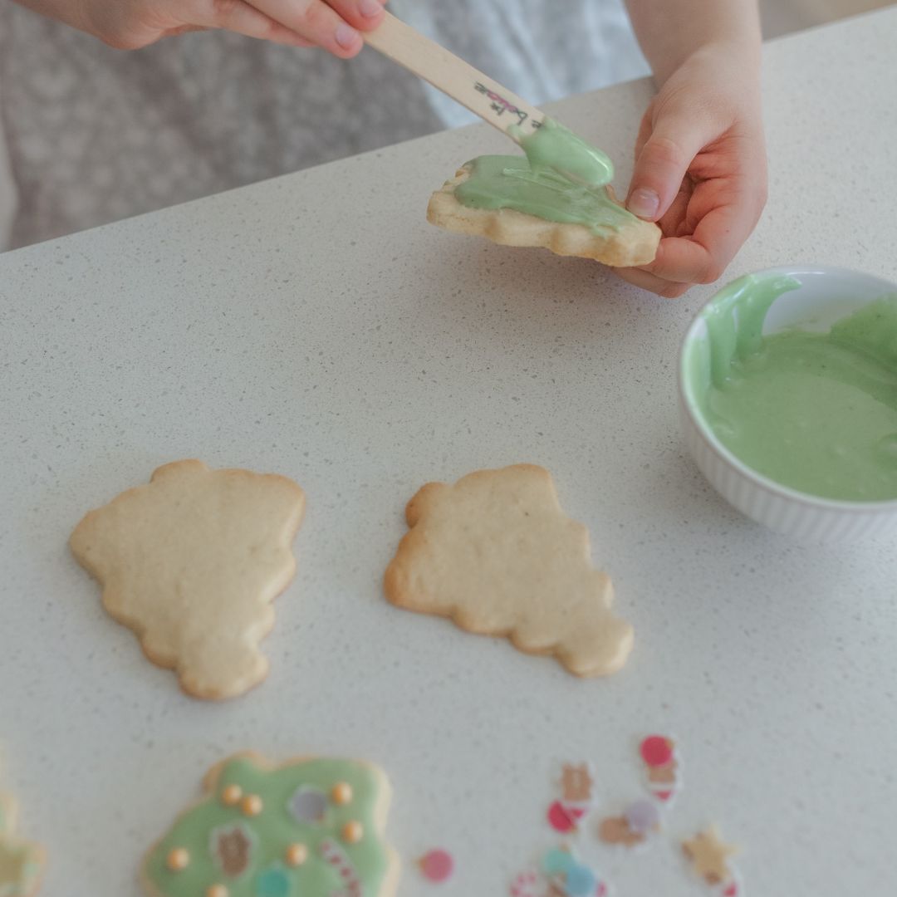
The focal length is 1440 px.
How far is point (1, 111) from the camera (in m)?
0.651
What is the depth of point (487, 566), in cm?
44.5
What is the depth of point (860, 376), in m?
0.467
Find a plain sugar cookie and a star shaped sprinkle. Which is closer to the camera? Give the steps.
Plain sugar cookie: at (509, 569), depth: about 44.4 cm
Star shaped sprinkle: at (709, 855), depth: about 39.9 cm
Comparison: 39.9 < 44.4
Closer to the camera: star shaped sprinkle
